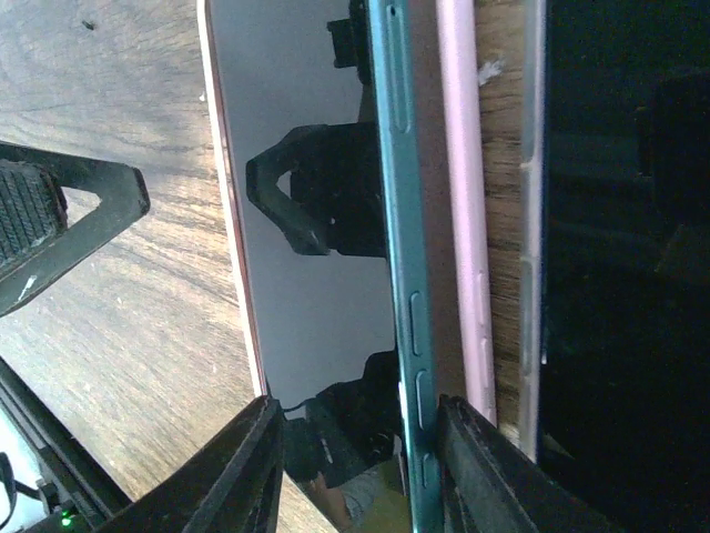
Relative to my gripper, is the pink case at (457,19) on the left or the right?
right

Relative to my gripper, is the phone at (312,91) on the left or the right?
left

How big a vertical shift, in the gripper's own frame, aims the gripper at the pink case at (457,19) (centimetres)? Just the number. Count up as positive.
7.9

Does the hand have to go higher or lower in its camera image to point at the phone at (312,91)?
up

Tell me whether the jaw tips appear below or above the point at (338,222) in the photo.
Below.

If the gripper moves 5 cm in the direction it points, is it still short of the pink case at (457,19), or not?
Nope.

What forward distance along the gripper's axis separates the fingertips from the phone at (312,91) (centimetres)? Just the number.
4.3

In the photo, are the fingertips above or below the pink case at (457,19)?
Below.

